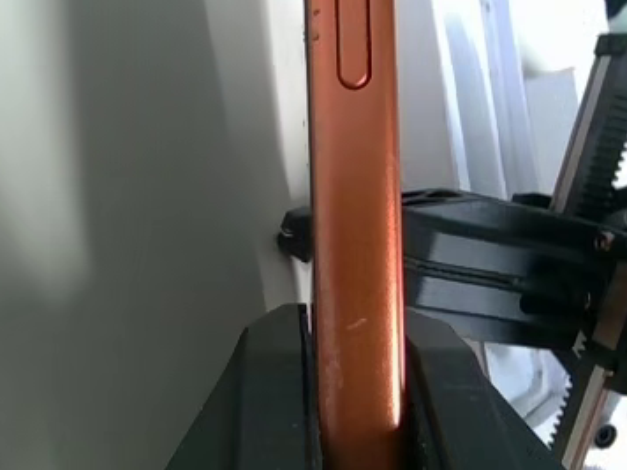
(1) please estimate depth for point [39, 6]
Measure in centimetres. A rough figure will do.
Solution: Approx. 10 centimetres
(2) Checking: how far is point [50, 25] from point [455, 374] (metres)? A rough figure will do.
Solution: Approx. 0.08 metres
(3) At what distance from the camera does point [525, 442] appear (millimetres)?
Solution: Approx. 69 millimetres
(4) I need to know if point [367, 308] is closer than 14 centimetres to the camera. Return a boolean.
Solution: True
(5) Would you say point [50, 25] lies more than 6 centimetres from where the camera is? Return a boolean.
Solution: True
